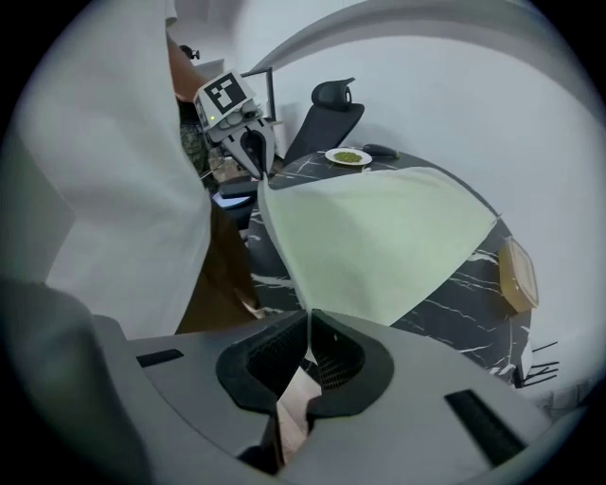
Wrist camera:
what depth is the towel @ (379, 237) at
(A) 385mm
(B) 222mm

(B)

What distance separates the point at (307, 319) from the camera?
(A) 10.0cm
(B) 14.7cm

(A)

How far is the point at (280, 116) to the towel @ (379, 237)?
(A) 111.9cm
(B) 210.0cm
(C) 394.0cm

(B)

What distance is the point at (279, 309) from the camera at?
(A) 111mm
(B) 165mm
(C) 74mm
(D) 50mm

(B)

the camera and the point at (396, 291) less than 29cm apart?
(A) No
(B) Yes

(B)

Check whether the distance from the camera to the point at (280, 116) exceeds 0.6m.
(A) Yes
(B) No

(A)

